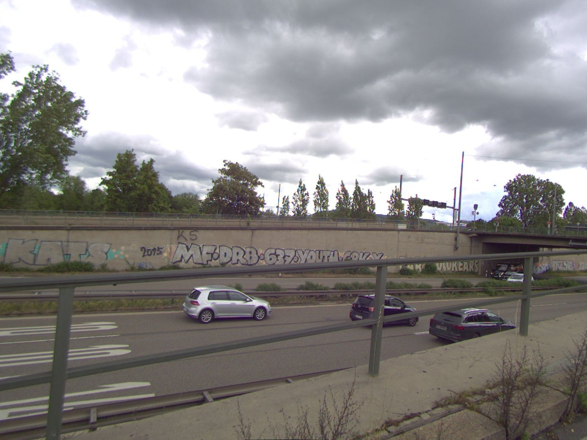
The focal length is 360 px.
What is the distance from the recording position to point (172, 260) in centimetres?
3248

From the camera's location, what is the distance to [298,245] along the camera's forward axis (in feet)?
132

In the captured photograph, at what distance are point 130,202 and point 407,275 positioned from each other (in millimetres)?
32995

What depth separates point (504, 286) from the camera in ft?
117

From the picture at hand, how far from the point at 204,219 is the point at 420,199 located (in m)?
53.7

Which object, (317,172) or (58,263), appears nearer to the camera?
(58,263)

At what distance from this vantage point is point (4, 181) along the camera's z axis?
133 ft

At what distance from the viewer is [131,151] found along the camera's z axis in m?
40.2

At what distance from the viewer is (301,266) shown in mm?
39981

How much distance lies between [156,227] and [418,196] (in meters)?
62.0

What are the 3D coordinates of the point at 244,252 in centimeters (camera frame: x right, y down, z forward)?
(-495, 317, 3655)

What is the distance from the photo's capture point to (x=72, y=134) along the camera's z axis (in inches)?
1638

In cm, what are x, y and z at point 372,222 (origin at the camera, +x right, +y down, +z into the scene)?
(1213, 30, 5554)

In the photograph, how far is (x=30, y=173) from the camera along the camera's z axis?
39.2m

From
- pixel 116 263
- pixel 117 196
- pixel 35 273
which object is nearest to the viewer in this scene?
pixel 35 273

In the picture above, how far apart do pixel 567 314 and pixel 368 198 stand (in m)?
38.9

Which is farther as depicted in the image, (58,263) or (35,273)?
(58,263)

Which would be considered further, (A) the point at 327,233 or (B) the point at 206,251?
(A) the point at 327,233

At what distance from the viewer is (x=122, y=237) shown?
1199 inches

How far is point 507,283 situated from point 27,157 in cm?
4955

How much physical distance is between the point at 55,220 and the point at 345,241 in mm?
30444

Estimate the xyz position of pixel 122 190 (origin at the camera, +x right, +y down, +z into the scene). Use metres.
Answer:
(-19.16, -3.14, 40.20)

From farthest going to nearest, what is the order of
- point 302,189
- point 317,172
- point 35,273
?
point 302,189 → point 317,172 → point 35,273
